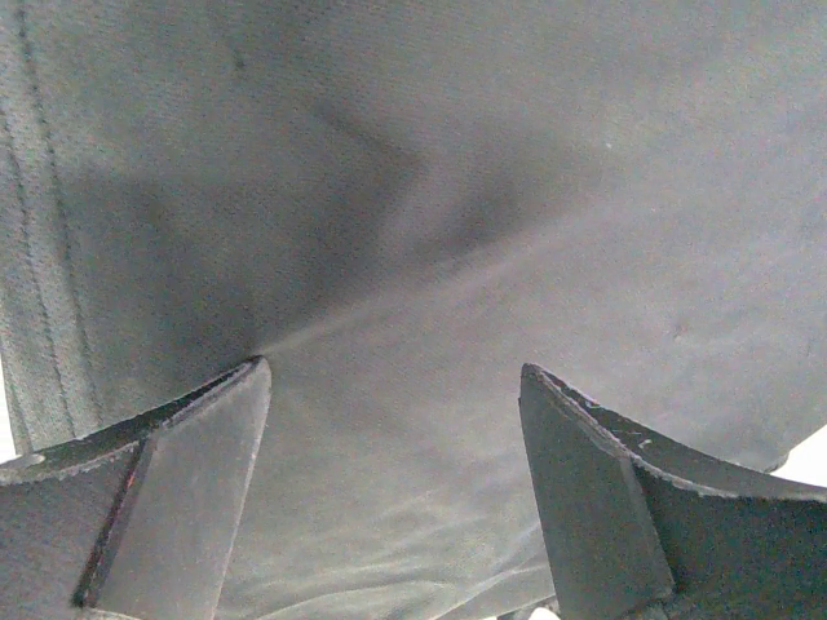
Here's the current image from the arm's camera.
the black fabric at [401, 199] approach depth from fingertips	3 centimetres
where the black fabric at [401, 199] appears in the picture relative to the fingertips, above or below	above
